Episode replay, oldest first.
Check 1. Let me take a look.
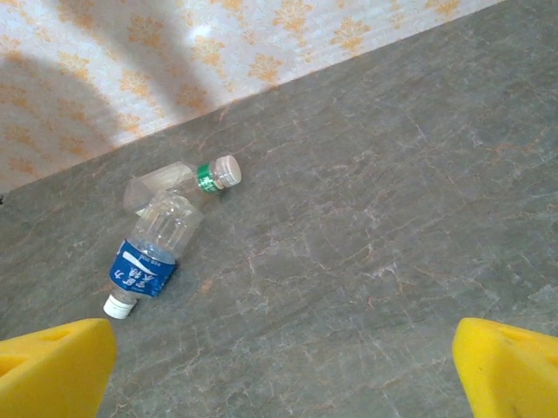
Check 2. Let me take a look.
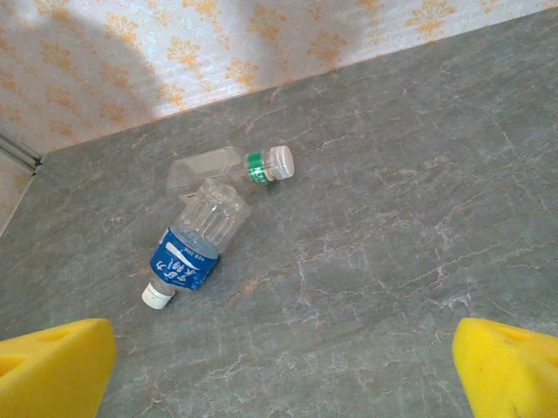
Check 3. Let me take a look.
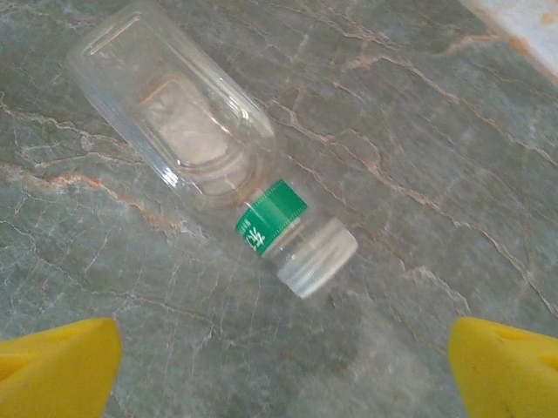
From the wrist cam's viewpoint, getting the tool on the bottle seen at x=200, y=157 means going up.
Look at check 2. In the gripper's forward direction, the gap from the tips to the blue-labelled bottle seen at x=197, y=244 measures 249 mm.
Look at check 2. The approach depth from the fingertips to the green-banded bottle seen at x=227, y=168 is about 328 mm.
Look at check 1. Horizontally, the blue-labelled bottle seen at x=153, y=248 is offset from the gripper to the left.
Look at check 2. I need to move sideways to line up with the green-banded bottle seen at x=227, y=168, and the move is 67 mm to the left.
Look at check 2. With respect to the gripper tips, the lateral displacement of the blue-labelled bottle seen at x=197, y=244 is 94 mm to the left.
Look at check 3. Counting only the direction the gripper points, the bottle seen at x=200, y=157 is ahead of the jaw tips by 88 mm.
